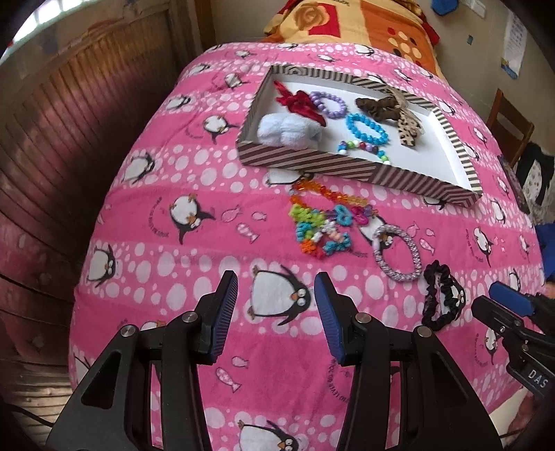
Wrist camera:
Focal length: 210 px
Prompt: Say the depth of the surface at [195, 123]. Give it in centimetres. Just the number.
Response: 26.3

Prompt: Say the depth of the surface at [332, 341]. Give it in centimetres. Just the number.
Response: 7.6

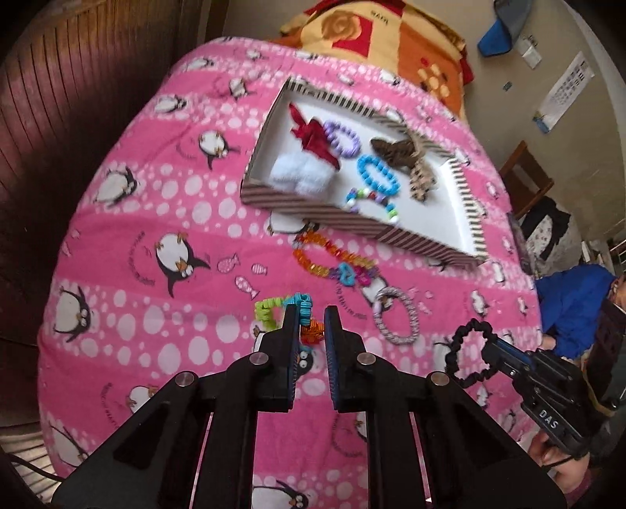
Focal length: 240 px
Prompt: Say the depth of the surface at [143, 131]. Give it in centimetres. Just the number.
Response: 20.9

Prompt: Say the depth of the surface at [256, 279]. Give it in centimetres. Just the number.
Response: 20.2

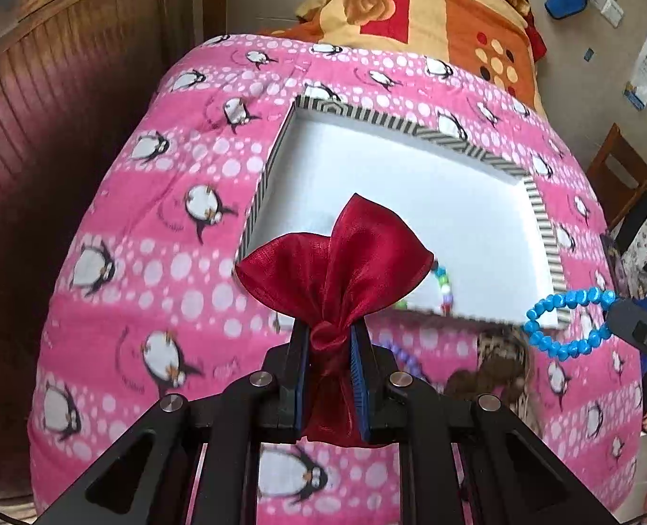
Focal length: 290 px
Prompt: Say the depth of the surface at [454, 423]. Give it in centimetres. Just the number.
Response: 6.4

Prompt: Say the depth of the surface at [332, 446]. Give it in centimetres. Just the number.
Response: 18.0

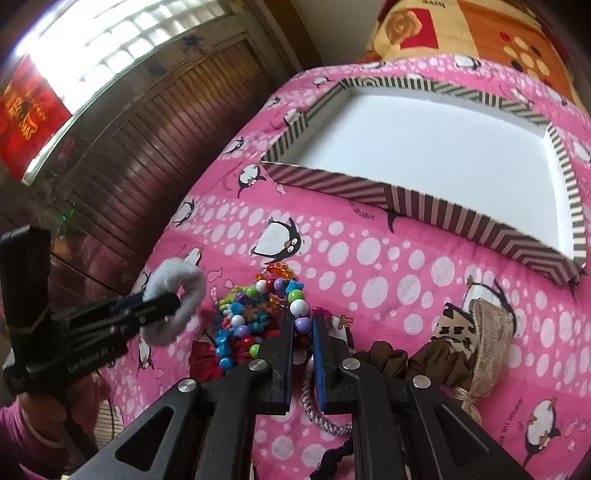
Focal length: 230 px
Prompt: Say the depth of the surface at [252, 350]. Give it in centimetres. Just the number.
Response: 14.4

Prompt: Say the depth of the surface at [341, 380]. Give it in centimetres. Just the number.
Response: 7.4

